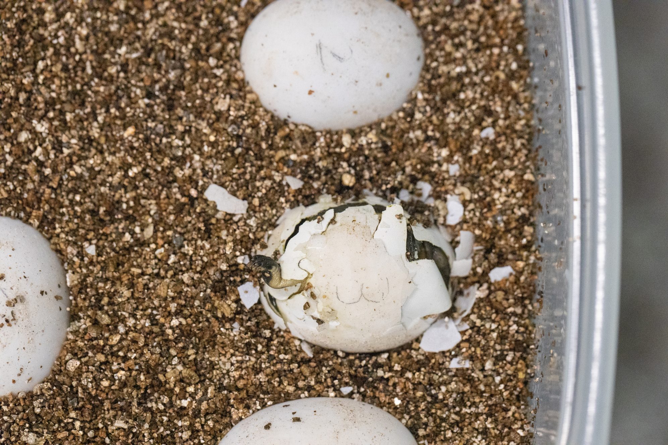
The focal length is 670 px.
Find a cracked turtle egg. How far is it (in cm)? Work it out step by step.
Position in the image: (354, 275)
Edges: (250, 265), (448, 281)
Size in pixels = sqrt((448 - 250)^2 + (281 - 265)^2) = 199 px
Real size: about 4.8 cm
Distance from the camera = focal length * real size / size in pixels = 670 * 4.8 / 199 = 16.2 cm
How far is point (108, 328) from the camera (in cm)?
19.0
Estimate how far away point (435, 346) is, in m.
0.189
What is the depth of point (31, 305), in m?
0.175
